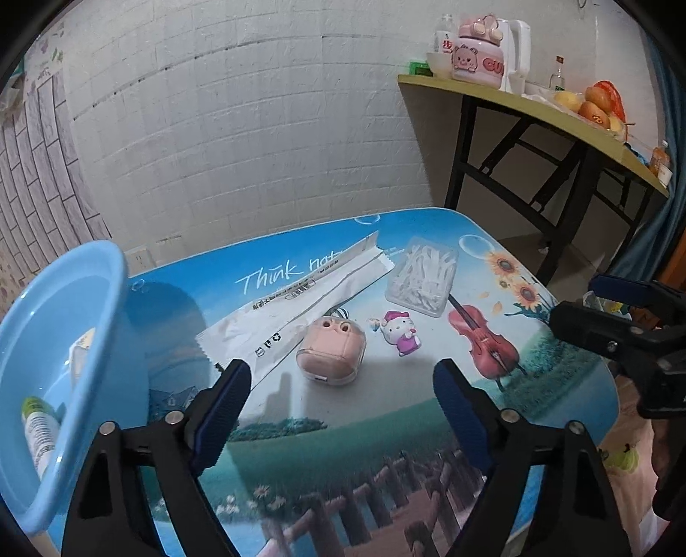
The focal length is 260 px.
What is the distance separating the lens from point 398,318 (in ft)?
0.627

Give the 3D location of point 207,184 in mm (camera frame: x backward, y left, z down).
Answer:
(-596, 360, -285)

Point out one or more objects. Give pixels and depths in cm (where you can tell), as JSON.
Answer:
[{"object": "long white sachet", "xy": [300, 300], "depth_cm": 20.1}, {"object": "pink earbud case", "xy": [332, 354], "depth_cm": 16.1}, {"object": "light blue basin", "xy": [52, 343]}, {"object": "white tube", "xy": [39, 429]}, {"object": "small carton", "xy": [79, 349]}]

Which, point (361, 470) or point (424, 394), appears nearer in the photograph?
point (361, 470)

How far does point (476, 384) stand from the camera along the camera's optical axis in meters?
0.167

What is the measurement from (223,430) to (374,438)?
104 mm

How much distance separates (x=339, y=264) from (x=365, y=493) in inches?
6.96

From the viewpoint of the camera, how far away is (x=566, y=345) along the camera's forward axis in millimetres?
180

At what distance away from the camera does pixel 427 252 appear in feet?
0.810

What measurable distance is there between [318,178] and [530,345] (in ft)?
2.185

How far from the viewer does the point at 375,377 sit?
177 mm

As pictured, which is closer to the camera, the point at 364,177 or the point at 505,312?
the point at 505,312

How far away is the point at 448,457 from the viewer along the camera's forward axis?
0.131 metres

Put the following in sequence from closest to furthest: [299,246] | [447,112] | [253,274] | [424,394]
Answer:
[424,394] → [253,274] → [299,246] → [447,112]

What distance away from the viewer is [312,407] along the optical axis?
0.162 meters

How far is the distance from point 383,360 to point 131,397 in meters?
0.177

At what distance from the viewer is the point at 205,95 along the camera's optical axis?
16.91 inches

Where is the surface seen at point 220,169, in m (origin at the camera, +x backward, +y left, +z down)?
(-0.584, 0.319, -0.315)
